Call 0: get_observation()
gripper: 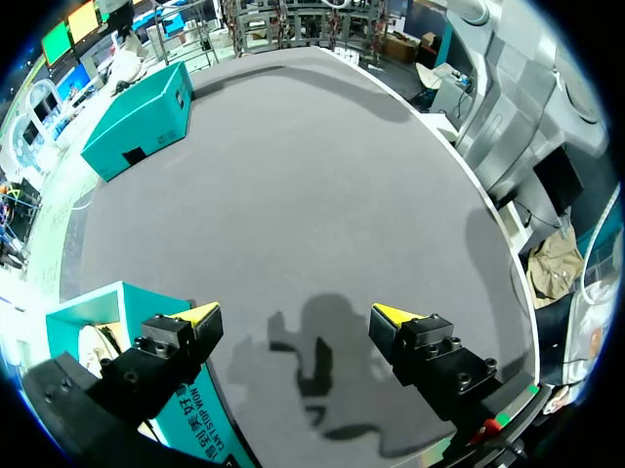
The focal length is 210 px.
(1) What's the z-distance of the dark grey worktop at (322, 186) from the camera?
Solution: 34.2 centimetres
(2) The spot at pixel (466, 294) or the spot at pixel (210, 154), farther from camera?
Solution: The spot at pixel (210, 154)
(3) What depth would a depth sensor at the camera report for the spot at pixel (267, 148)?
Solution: 38.2 centimetres
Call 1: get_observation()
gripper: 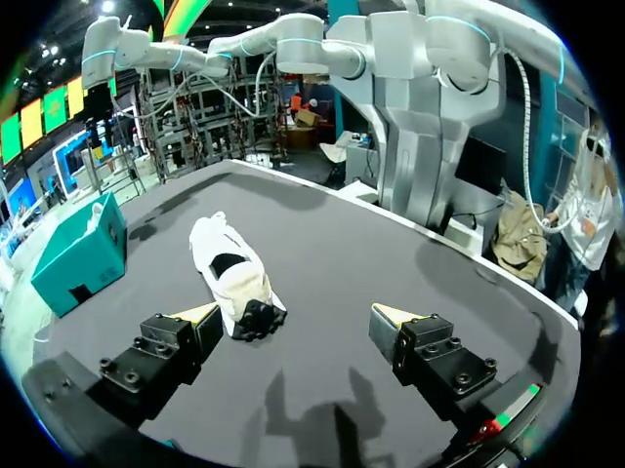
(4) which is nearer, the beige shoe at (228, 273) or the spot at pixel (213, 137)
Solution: The beige shoe at (228, 273)
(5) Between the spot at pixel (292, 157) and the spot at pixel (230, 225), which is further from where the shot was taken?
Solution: The spot at pixel (292, 157)
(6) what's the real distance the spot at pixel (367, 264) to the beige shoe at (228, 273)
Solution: 25.8 centimetres
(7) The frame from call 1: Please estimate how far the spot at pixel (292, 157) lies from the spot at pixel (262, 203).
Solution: 323.0 centimetres
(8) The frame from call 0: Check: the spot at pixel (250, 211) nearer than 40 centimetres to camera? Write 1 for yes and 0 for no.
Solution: 1
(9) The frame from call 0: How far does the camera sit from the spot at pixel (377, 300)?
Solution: 26.6 centimetres
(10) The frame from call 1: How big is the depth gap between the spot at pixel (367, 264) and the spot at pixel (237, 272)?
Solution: 16.3 centimetres
